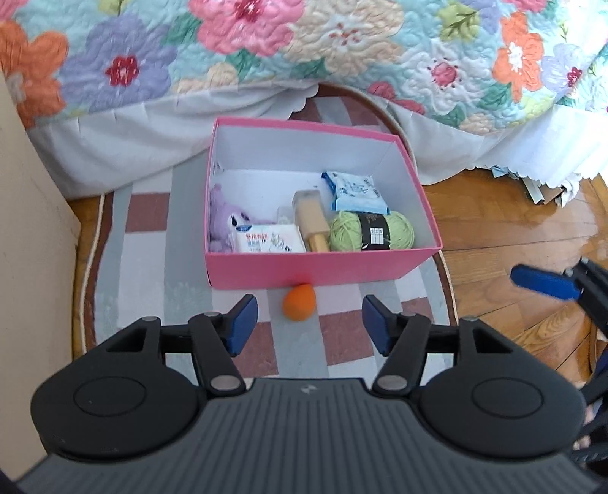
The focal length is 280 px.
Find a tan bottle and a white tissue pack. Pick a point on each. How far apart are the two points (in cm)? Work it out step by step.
Tan bottle: pixel (312, 220), depth ~ 36.3 cm
White tissue pack: pixel (269, 239), depth ~ 34.0 cm
Difference in the image plane ~ 5.6 cm
Depth difference = 36.3 - 34.0 = 2.3 cm
Straight-line distance = sqrt(difference in the image plane**2 + depth difference**2) = sqrt(5.6**2 + 2.3**2) = 6.1 cm
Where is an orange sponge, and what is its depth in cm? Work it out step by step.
Position in the image: (300, 301)
Edge pixels: (299, 285), (299, 321)
Apparent size = 321 - 285 = 36 px
Real size ~ 4.6 cm
Depth = focal length * real size / apparent size = 280 * 4.6 / 36 = 35.8 cm
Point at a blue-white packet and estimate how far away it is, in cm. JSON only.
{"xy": [357, 192], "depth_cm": 42.7}
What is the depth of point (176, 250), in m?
0.363
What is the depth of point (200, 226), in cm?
39.0
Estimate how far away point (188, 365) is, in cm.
29.1
